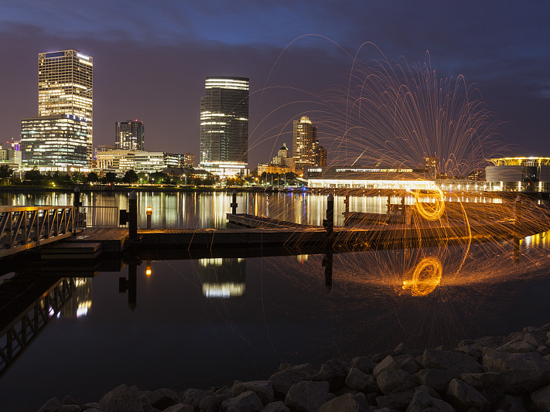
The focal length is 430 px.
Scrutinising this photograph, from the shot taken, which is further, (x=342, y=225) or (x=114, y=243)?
(x=342, y=225)

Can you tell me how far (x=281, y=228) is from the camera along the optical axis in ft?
78.5

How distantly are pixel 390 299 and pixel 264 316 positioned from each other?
143 inches

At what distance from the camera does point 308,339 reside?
28.1ft

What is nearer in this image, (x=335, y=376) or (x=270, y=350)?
(x=335, y=376)

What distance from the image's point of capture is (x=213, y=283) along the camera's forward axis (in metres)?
13.9

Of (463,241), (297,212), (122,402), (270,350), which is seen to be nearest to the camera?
(122,402)

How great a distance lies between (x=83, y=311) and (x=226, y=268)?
6.35m

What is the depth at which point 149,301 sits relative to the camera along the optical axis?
457 inches

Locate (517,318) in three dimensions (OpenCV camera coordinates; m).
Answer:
(5.74, 2.66, 10.20)

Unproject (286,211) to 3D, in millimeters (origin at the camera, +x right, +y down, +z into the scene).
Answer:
(1328, 629, 49213)

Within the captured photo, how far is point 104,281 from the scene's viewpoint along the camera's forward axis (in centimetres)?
1384

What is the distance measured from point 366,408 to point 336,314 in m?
5.68

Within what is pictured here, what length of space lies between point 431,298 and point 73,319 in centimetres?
910

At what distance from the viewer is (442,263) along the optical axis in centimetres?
1736

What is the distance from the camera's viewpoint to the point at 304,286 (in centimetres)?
1345

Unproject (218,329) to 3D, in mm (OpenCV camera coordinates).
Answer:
(-1208, 2652, 9239)

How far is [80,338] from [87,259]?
8.04 m

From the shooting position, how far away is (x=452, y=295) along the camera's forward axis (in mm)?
12055

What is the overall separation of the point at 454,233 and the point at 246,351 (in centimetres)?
2070

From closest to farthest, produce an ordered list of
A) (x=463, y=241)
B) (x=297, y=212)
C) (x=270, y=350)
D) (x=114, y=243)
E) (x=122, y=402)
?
(x=122, y=402) → (x=270, y=350) → (x=114, y=243) → (x=463, y=241) → (x=297, y=212)

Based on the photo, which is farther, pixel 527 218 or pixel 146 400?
pixel 527 218

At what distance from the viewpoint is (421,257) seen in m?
19.1
